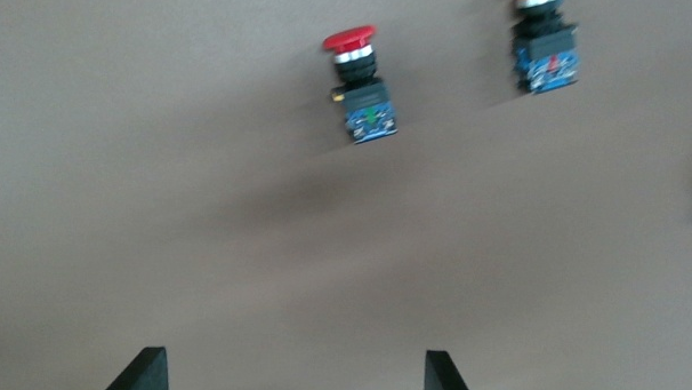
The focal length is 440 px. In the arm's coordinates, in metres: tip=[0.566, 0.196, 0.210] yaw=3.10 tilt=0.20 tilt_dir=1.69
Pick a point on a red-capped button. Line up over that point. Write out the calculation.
Red-capped button: pixel (356, 84)
Going straight down, the gripper lands at: (304, 192)
Offset right in the picture ≈ 0.040 m
Offset up in the picture ≈ 0.089 m
Picture right, in the arm's axes = (cos(yaw), sin(yaw)) = (cos(3.10), sin(3.10)) = (-0.999, 0.042)
Picture up, in the arm's axes = (-sin(yaw), cos(yaw)) = (-0.042, -0.999)
Move = offset right × picture right + offset up × picture up = 0.040 × (-0.999, 0.042) + 0.089 × (-0.042, -0.999) = (-0.044, -0.087) m
Goal = tip + move = (0.566, 0.196) + (-0.044, -0.087) = (0.522, 0.109) m
Distance to move = √((-0.044)² + (-0.087)²) = 0.097 m
Lined up before the move (within 0.02 m)? 0.097 ≥ 0.02, so no
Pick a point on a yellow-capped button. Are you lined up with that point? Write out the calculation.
Yellow-capped button: pixel (544, 28)
Going straight down, the gripper lands at: (304, 192)
Offset right in the picture ≈ 0.173 m
Offset up in the picture ≈ 0.126 m
Picture right, in the arm's axes = (cos(yaw), sin(yaw)) = (cos(3.10), sin(3.10)) = (-0.999, 0.042)
Picture up, in the arm's axes = (-sin(yaw), cos(yaw)) = (-0.042, -0.999)
Move = offset right × picture right + offset up × picture up = 0.173 × (-0.999, 0.042) + 0.126 × (-0.042, -0.999) = (-0.178, -0.119) m
Goal = tip + move = (0.566, 0.196) + (-0.178, -0.119) = (0.388, 0.077) m
Distance to move = √((-0.178)² + (-0.119)²) = 0.214 m
Lined up (within 0.02 m)? 0.214 ≥ 0.02, so no
